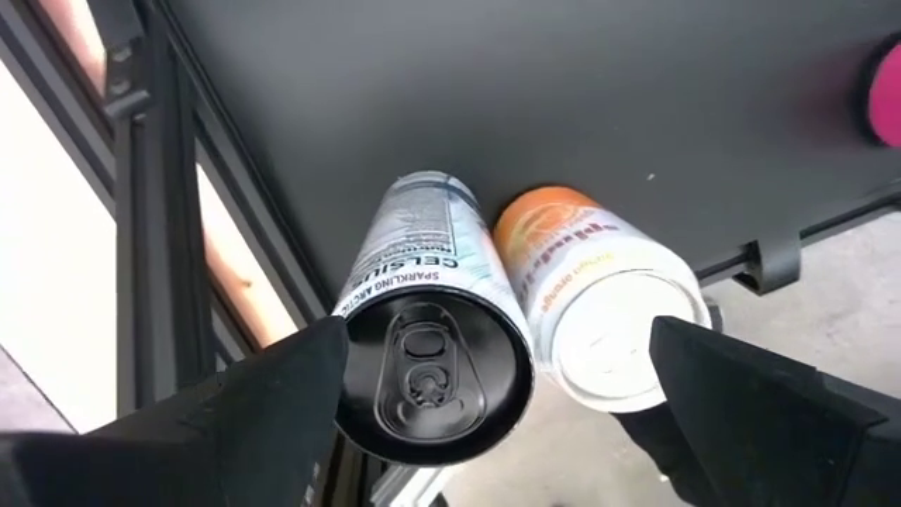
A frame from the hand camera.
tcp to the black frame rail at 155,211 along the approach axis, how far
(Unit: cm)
6.6 cm
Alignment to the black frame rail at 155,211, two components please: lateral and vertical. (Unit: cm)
12.1 cm to the left, 1.4 cm up
